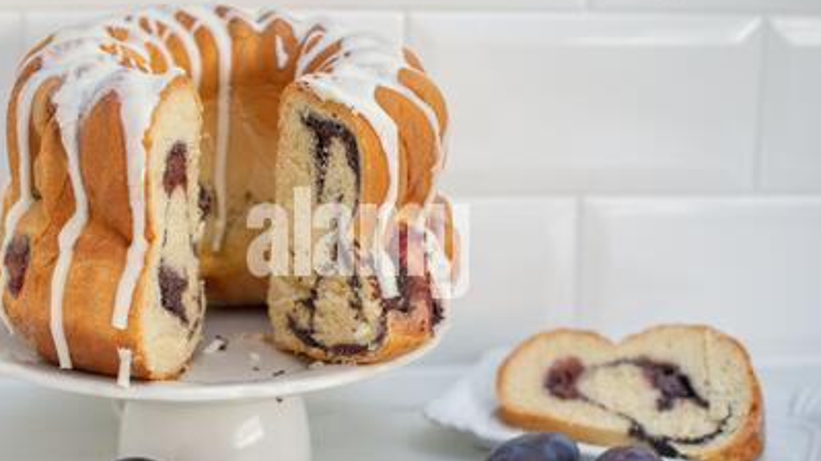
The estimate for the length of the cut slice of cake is 0.137 metres.
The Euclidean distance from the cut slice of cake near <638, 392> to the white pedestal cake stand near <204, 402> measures 0.233 metres.
